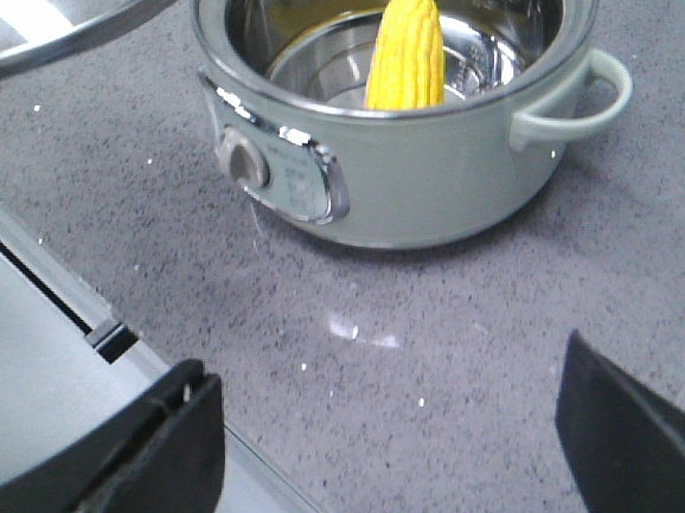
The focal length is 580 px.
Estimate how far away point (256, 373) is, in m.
0.35
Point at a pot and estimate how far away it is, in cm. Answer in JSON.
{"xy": [359, 177], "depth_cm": 31.0}
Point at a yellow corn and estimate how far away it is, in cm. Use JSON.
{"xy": [407, 76], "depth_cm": 35.9}
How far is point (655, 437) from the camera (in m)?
0.08
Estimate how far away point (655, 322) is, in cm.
35.8
